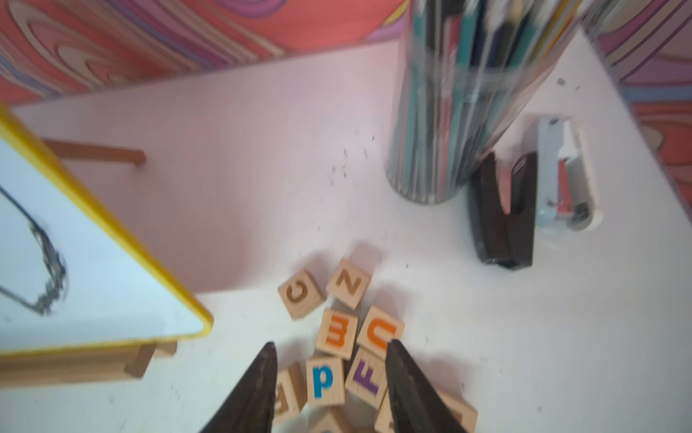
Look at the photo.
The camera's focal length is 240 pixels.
A gripper closing on the letter block at [340, 323] needs an opening of about one inch.
